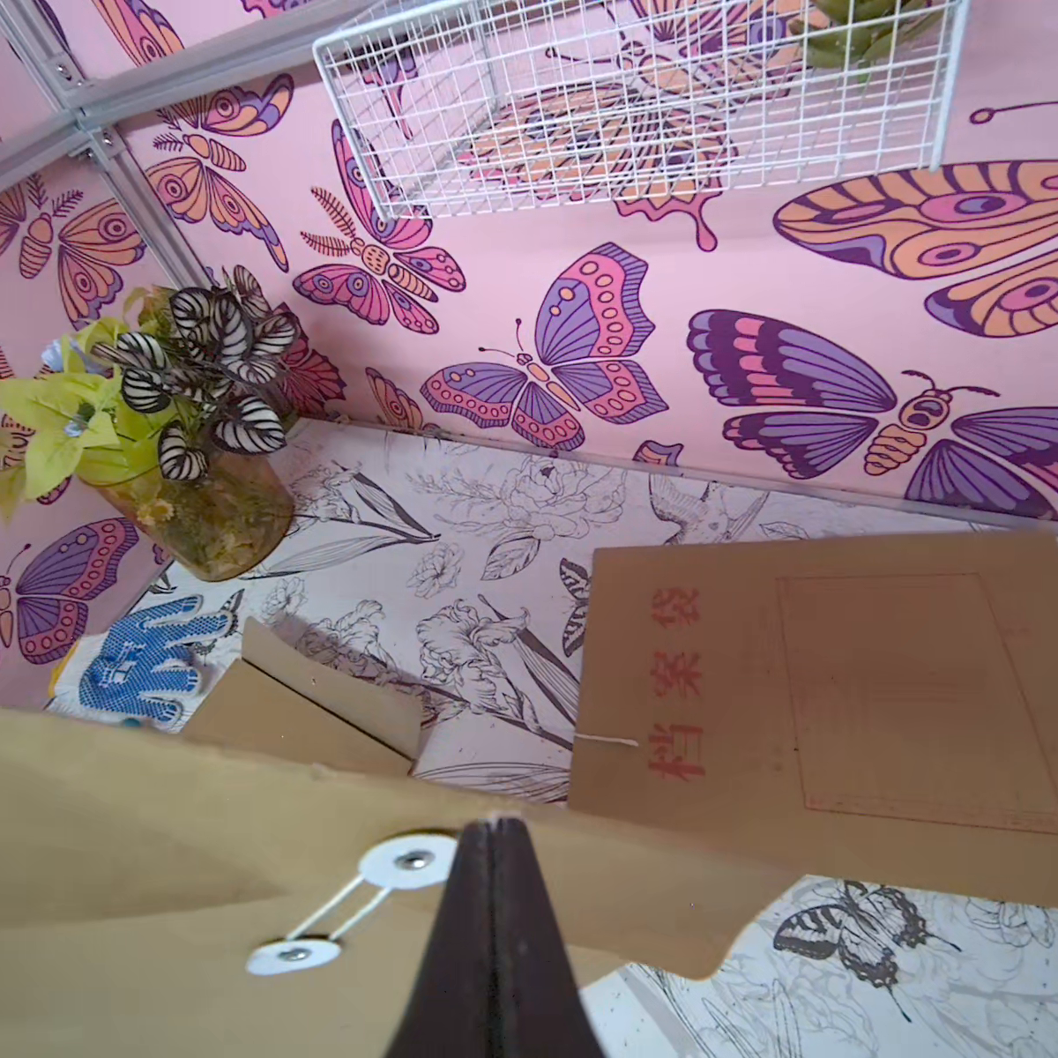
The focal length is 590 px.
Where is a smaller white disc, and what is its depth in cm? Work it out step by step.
Pixel: (286, 957)
Edges: (247, 963), (340, 947)
Size in pixels = √((340 − 247)² + (963 − 947)²) = 94 px
True size ≈ 2.5 cm
Distance from the camera = focal length × true size ÷ size in pixels = 590 × 2.5 ÷ 94 = 15.7 cm
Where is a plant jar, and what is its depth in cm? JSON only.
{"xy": [220, 519], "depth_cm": 65.3}
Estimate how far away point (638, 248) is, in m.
0.477
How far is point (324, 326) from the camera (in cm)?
74.4
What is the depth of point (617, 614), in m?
0.508
